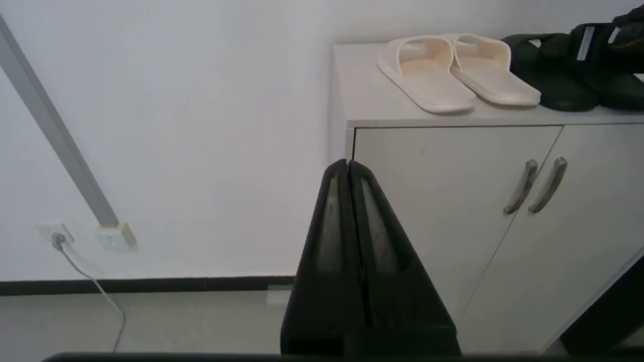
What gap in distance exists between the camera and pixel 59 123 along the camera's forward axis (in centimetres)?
71.3

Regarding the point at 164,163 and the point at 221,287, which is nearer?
the point at 164,163

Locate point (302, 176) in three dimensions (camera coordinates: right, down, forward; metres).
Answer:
(-0.040, -0.025, 0.835)

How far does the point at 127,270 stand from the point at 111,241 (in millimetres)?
176

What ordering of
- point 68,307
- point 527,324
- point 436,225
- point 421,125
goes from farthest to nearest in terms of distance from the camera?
point 68,307, point 527,324, point 436,225, point 421,125

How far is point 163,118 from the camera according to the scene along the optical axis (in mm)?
719

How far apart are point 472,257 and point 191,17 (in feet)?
2.222

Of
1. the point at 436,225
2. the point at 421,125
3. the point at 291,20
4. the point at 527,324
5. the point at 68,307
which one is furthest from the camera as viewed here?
the point at 68,307

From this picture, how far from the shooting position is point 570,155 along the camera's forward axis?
451mm

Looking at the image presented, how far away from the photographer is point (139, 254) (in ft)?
3.282

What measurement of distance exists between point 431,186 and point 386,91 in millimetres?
150

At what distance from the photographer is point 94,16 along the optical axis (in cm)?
59.5

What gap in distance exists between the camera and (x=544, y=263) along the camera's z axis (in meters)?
0.608

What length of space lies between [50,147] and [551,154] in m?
0.988

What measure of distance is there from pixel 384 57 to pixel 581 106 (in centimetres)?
27.3

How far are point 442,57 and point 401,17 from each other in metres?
0.195

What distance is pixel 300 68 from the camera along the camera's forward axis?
0.669m

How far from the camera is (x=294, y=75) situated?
677mm

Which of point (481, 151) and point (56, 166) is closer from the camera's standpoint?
point (481, 151)

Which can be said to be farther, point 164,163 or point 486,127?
point 164,163

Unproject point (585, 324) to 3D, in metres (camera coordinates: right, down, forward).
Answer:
(0.768, 0.395, 0.926)

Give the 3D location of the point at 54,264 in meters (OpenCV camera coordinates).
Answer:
(-0.816, 0.244, 1.014)

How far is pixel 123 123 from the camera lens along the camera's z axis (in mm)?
724
